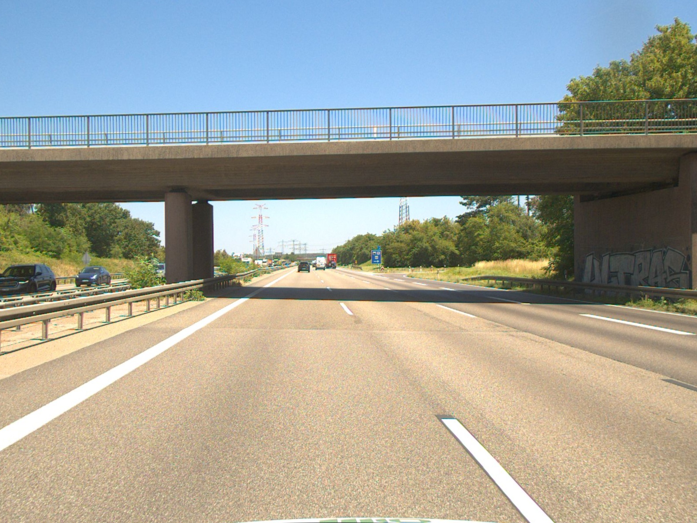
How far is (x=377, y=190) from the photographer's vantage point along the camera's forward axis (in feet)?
124

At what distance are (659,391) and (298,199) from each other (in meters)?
31.5

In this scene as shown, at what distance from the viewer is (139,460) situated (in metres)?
5.39

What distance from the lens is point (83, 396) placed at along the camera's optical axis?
7.88 m

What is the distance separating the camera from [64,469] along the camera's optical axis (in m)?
5.15

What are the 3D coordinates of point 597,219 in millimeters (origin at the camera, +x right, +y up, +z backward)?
(13093, 2105, -37198)

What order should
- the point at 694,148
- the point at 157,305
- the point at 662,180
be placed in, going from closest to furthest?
the point at 157,305, the point at 694,148, the point at 662,180

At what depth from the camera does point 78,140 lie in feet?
95.3

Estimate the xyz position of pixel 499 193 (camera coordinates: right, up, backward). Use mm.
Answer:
(8004, 3459, -37510)

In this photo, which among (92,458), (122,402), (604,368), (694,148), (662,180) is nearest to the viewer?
(92,458)

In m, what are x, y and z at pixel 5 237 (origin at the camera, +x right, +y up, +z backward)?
(-37.74, 2.54, -76.83)

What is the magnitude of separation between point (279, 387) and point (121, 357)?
12.3 feet

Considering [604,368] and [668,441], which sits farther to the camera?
[604,368]

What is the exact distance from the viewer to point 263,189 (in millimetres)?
32414

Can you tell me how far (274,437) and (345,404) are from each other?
161cm

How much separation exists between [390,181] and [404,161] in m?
0.98

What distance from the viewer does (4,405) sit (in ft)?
24.0

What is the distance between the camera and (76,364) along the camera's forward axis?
33.9 feet

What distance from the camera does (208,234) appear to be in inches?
1511

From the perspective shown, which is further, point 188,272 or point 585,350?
point 188,272

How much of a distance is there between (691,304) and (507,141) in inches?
351

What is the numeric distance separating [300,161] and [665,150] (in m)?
14.6

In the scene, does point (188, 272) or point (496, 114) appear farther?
point (188, 272)
